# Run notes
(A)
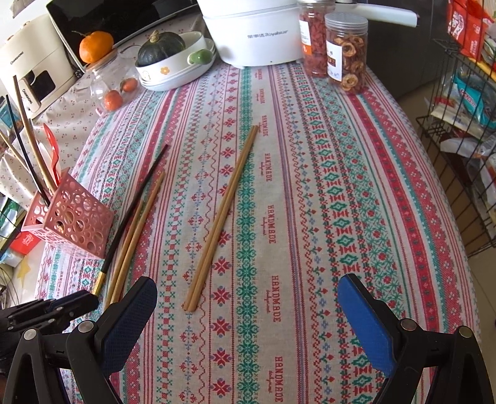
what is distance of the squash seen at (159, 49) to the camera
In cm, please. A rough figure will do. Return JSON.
{"answer_cm": 33}
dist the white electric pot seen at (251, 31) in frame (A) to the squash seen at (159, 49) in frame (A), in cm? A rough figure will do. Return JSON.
{"answer_cm": 18}
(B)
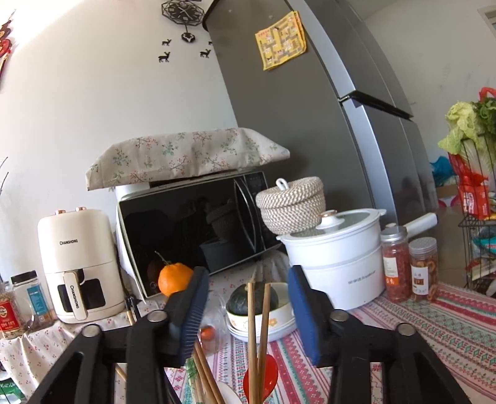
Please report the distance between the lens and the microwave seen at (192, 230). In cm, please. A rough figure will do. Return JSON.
{"answer_cm": 59}
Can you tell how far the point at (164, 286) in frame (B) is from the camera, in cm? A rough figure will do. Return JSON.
{"answer_cm": 42}
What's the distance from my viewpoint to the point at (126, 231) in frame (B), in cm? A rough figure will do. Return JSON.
{"answer_cm": 49}
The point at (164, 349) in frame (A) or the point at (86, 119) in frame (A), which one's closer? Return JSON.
{"answer": "point at (164, 349) in frame (A)"}
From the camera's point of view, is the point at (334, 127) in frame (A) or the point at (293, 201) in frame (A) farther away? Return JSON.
{"answer": "point at (334, 127) in frame (A)"}
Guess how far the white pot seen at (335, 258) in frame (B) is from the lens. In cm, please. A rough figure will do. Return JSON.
{"answer_cm": 40}
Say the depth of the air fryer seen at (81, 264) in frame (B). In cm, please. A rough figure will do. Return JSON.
{"answer_cm": 45}
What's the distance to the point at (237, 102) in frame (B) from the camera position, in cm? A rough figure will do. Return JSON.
{"answer_cm": 106}
